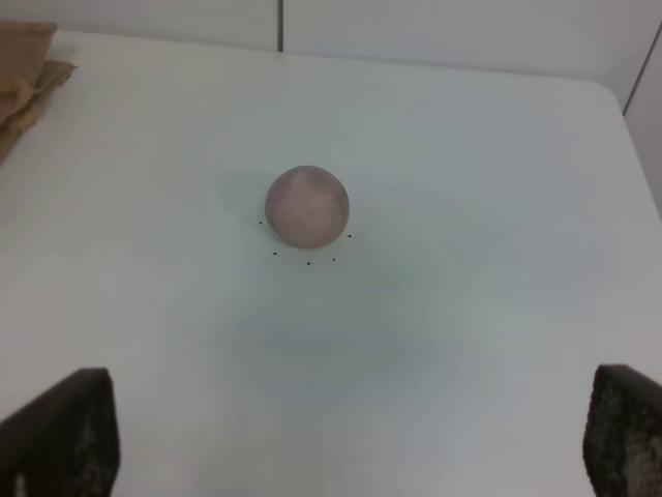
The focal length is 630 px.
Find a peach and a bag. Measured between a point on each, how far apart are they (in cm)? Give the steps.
Peach: pixel (307, 205), depth ≈ 47.5 cm
Bag: pixel (26, 72), depth ≈ 61.4 cm
Offset in the image plane ≈ 30.9 cm
Depth offset = 61.4 − 47.5 = 13.9 cm
Distance = √(offset in the image plane² + depth offset²) = √(30.9² + 13.9²) = 33.9 cm
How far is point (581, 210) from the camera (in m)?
0.57
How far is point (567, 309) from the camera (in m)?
0.49
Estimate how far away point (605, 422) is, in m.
0.11
